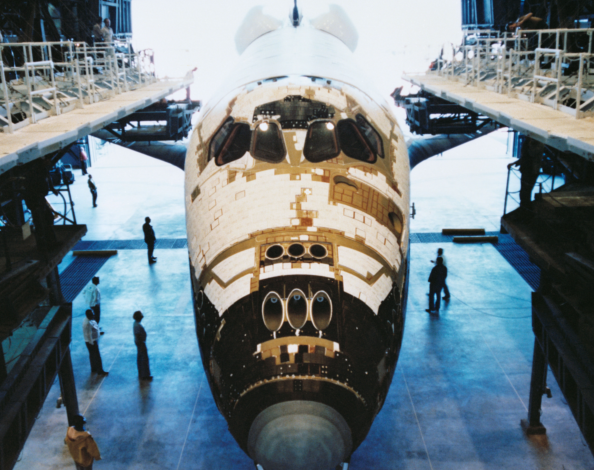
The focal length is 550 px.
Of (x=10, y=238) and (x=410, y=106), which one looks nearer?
(x=10, y=238)

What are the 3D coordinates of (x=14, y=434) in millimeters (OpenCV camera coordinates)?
(-3556, 2499, 7090)

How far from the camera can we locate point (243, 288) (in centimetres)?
502

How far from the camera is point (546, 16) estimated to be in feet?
67.8

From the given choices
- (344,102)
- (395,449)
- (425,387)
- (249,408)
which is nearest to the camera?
(249,408)

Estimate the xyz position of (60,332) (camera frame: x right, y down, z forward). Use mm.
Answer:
(-3703, 1522, 8712)

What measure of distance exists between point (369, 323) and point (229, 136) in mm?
2964

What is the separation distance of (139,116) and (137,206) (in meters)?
7.45

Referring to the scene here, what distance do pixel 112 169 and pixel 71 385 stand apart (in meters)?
25.0

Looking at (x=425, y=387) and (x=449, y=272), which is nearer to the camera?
(x=425, y=387)

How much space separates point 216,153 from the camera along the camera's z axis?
6.64m

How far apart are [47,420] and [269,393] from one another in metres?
7.89

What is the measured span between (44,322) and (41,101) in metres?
4.64

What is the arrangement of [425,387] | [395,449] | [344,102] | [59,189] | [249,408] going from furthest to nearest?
[59,189]
[425,387]
[395,449]
[344,102]
[249,408]

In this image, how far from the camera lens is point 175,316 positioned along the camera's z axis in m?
14.5

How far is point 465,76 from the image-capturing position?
16345 millimetres

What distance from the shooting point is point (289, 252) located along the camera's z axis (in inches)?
202

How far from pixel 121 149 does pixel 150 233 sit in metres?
23.1

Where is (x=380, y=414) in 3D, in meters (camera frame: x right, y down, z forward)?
(1.54, 3.30, 10.37)

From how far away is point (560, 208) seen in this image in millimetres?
10171

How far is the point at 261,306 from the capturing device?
191 inches

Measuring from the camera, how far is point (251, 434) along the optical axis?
4534 millimetres

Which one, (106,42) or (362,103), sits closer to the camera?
(362,103)
